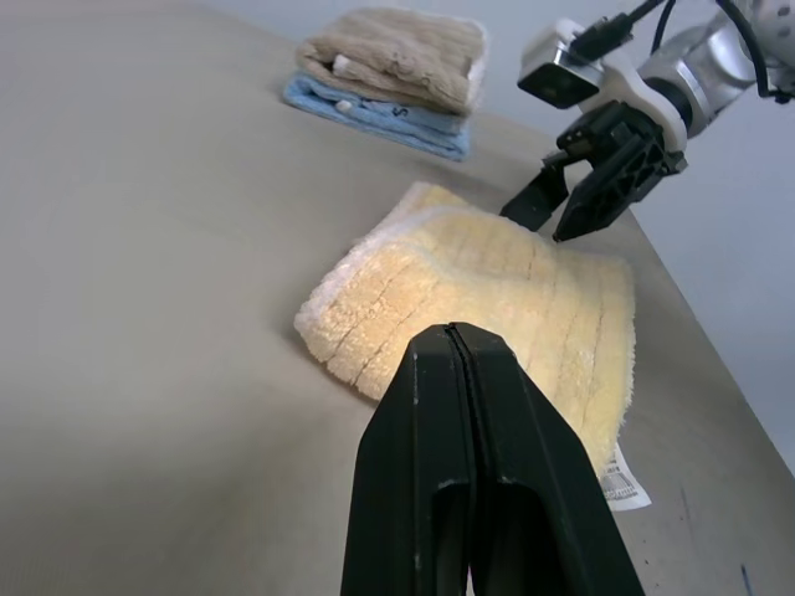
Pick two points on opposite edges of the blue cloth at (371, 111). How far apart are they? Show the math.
Physical span ≈ 15.7 cm
Edges: (287, 85), (469, 142)
Span in the image = √((469 − 287)² + (142 − 85)²) = 191 px
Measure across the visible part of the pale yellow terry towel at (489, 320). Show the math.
Physical span ≈ 12.7 cm
Edges: (334, 269), (631, 367)
Span in the image = √((631 − 334)² + (367 − 269)²) = 313 px
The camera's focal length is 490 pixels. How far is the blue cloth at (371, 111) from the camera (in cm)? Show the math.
Depth = focal length × physical span ÷ span in the image = 490 × 15.7 ÷ 191 = 40.3 cm
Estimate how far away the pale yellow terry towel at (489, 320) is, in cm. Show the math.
Depth = focal length × physical span ÷ span in the image = 490 × 12.7 ÷ 313 = 19.9 cm
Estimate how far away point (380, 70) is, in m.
0.372
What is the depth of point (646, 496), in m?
0.177
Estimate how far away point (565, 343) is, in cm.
19.9
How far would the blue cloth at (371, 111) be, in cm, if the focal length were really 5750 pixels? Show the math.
Depth = focal length × physical span ÷ span in the image = 5750 × 15.7 ÷ 191 = 472.6 cm
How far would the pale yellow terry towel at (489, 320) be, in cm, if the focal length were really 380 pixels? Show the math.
Depth = focal length × physical span ÷ span in the image = 380 × 12.7 ÷ 313 = 15.4 cm
